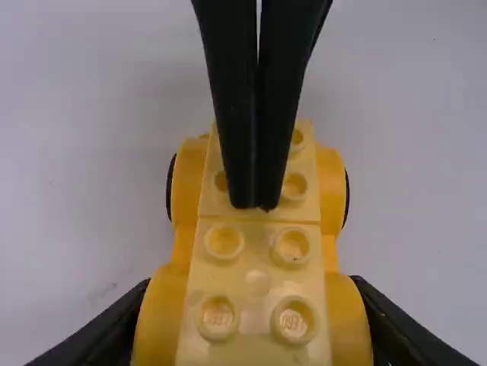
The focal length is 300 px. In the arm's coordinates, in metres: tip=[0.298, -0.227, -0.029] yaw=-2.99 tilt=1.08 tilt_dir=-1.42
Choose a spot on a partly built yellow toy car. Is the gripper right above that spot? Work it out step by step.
Partly built yellow toy car: pixel (255, 267)
Going straight down, the gripper lands at: (251, 293)
Gap right in the image ≈ 0.002 m
Gap up in the image ≈ -0.003 m
Image right, in the arm's axes = (cos(yaw), sin(yaw)) = (cos(-2.99), sin(-2.99)) = (-0.989, -0.151)
Image up, in the arm's axes = (-sin(yaw), cos(yaw)) = (0.151, -0.989)
Move = gap right × image right + gap up × image up = 0.002 × (-0.989, -0.151) + (-0.003) × (0.151, -0.989) = (-0.002, 0.003) m
New position = tip + move = (0.298, -0.227) + (-0.002, 0.003) = (0.296, -0.224) m
Distance to move = √((-0.002)² + 0.003²) = 0.004 m
Lined up (within 0.02 m)? 0.004 < 0.02, so yes
